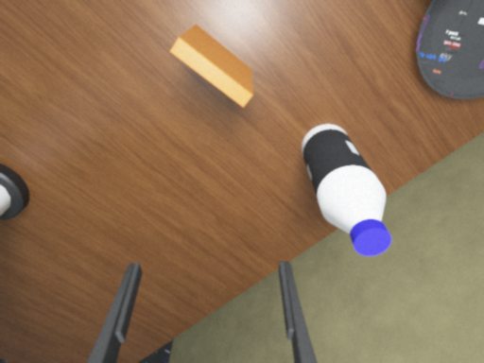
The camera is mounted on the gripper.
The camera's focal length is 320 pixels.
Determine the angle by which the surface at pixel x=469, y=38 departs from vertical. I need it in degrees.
90
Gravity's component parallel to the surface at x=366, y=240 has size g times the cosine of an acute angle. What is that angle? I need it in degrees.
90
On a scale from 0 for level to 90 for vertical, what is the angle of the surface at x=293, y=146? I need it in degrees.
0
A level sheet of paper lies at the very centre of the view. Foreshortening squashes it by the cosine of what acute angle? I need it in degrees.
31
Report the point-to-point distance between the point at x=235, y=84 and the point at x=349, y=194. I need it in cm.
14.0
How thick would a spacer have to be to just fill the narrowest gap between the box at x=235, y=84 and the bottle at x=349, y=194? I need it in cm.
10.7
